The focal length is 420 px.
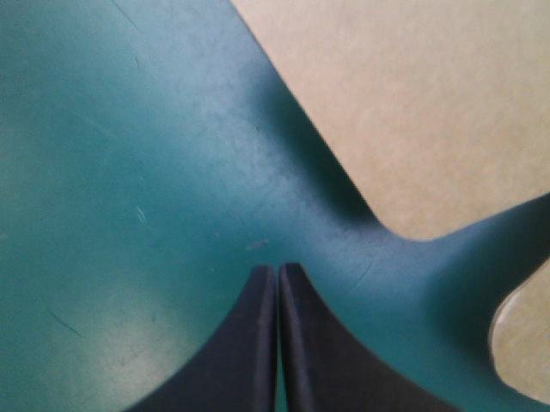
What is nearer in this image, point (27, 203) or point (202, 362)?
point (202, 362)

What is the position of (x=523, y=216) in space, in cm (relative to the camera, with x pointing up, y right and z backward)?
(-1.3, 10.4, -17.7)

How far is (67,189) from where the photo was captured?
177mm

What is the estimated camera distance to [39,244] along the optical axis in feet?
0.572

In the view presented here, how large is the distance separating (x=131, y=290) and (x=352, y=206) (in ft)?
0.316

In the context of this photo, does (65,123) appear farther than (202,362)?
Yes

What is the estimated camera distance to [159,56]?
186 millimetres

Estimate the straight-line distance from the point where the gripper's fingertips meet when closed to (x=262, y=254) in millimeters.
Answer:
54

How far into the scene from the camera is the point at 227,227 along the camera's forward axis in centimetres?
17.5

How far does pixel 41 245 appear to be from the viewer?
174 mm

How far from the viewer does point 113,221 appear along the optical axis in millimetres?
175

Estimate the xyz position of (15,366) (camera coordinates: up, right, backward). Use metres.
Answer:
(-0.071, -0.100, -0.168)

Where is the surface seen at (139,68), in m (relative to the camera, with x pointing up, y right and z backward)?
(0.051, -0.057, -0.185)

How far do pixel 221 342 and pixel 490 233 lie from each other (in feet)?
0.456

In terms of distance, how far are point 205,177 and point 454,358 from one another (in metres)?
0.124

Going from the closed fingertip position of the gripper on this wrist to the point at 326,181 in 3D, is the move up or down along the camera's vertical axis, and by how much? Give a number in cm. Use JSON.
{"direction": "up", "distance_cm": 3.3}

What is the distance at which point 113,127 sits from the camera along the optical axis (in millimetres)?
180

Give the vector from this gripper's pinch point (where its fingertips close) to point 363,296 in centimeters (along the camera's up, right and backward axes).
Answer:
(-1.4, 3.5, -5.2)

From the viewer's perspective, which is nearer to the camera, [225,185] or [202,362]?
[202,362]

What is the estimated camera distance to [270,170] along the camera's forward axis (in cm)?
17.8

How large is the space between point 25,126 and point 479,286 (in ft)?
0.650

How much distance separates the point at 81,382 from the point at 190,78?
0.131 meters

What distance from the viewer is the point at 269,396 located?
6.4 centimetres

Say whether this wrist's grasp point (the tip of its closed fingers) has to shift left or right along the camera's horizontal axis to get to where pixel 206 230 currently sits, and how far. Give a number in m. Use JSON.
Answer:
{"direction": "left", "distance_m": 0.028}

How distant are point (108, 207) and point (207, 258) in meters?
0.046
